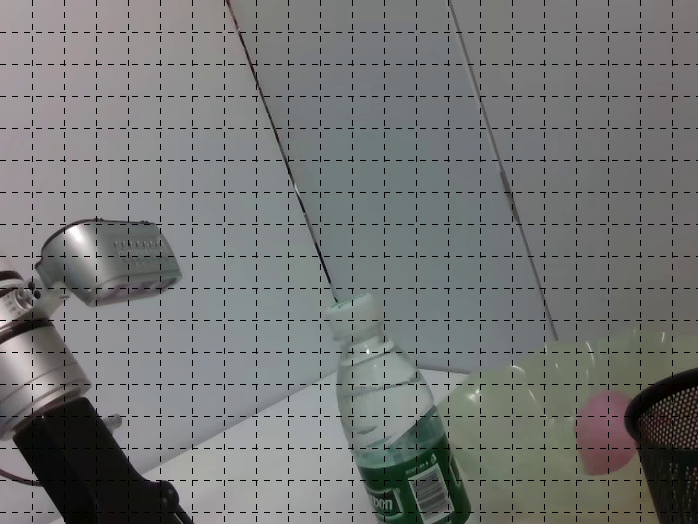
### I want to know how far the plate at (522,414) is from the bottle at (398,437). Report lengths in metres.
approx 0.179m

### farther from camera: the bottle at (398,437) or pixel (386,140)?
That would be pixel (386,140).

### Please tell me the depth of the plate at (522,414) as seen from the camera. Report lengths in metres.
Maybe 0.534m.

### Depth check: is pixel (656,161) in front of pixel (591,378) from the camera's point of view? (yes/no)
Yes

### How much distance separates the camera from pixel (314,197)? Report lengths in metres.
Close to 0.903m.

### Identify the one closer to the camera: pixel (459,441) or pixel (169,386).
Pixel (459,441) is the nearer one.

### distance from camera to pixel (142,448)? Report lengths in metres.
About 0.825m.

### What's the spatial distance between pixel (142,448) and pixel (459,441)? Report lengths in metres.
About 0.488m, straight-line.

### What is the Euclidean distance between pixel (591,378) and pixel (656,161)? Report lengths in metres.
I'd say 0.182m.

